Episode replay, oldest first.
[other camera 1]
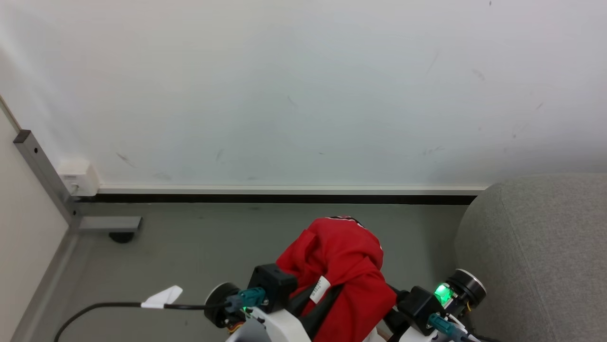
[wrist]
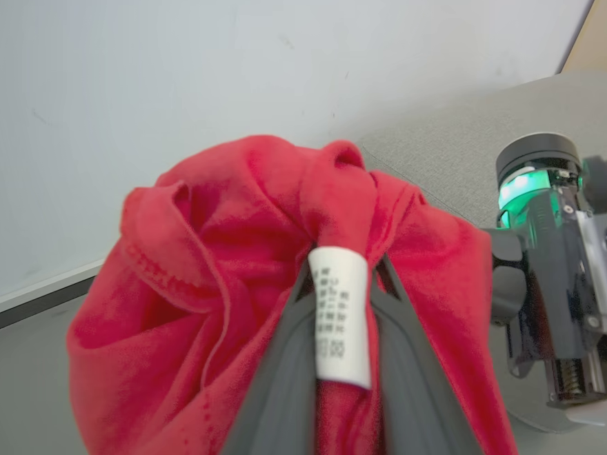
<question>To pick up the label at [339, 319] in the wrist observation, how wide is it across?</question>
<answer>1.1 cm</answer>
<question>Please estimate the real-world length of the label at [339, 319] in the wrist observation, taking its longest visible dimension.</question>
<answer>3.0 cm</answer>
